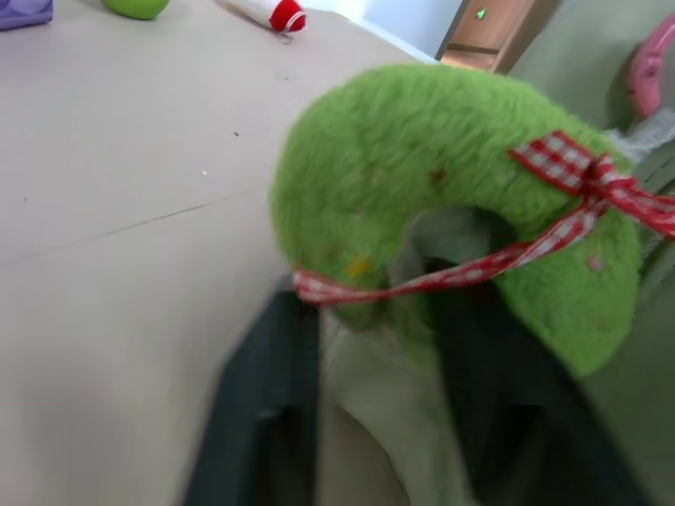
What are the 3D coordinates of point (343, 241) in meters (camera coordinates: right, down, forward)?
(0.001, -0.002, 0.085)

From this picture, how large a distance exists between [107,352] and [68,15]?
0.338 meters

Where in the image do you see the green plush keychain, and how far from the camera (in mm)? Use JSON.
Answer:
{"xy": [454, 200], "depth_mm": 83}

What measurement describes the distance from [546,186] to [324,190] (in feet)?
0.140

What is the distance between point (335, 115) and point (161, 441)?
11.2cm

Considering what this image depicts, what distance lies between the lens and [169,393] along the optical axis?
0.459ft

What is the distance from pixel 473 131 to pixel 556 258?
31mm

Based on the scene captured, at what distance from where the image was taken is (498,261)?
8.2 centimetres

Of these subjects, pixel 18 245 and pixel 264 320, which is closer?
pixel 264 320

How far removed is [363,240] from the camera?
0.085m

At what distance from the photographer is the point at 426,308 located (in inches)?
3.48

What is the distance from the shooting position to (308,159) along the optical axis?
0.081 metres

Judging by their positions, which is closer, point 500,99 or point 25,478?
point 500,99

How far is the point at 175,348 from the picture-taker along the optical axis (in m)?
0.154

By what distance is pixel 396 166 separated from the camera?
0.079 meters

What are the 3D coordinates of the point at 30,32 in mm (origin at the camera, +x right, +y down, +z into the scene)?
(-226, -159, 300)

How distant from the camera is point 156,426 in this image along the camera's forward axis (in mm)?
131

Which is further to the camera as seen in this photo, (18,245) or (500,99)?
(18,245)
